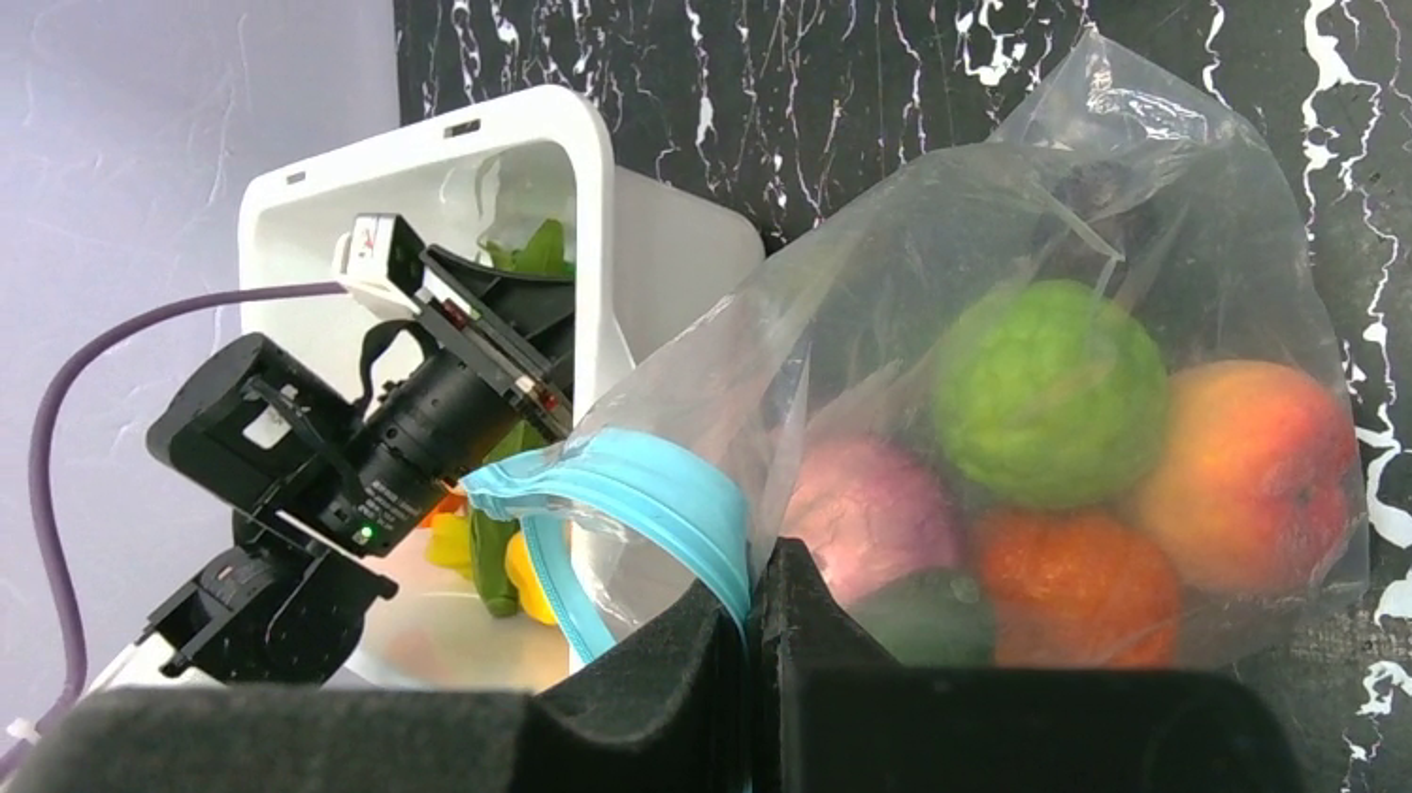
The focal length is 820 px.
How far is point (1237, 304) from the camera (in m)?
0.285
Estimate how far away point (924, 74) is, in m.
0.398
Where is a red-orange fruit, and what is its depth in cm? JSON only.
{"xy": [1245, 471], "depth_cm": 25.0}
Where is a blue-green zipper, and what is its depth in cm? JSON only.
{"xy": [641, 490], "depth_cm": 11.2}
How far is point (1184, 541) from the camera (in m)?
0.247
